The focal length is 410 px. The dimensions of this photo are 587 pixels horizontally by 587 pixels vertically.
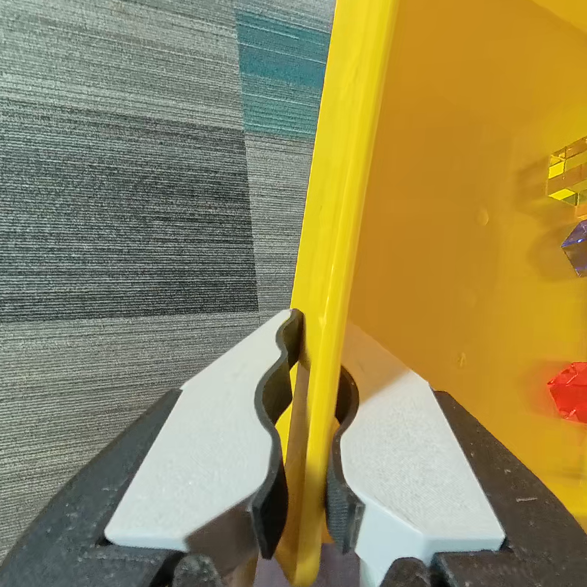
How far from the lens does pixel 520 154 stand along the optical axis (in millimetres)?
233

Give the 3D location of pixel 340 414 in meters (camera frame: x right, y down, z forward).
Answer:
(0.013, 0.033, 0.104)

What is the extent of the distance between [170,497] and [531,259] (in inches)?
8.96

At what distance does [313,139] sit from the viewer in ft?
3.91

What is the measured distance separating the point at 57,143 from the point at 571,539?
1.10m

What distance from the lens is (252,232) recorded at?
1086mm

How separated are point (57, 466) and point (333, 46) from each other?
3.165 feet

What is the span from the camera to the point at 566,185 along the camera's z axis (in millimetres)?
227

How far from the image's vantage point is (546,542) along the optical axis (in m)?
0.06

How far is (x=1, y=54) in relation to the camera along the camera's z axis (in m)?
0.94

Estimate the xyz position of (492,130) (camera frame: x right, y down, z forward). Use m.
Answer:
(0.107, -0.084, 0.229)

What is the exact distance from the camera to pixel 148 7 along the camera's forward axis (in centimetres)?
107.0

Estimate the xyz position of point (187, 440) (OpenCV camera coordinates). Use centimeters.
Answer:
(-2.1, 3.0, 7.9)

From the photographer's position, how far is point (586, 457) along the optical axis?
0.21 m

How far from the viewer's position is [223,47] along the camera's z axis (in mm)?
1130
